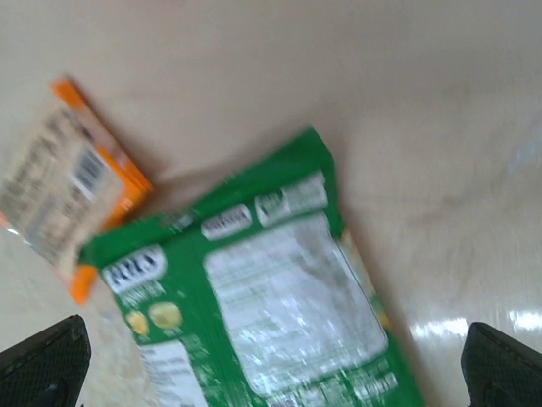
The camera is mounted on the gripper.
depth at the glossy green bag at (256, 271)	14.6cm.
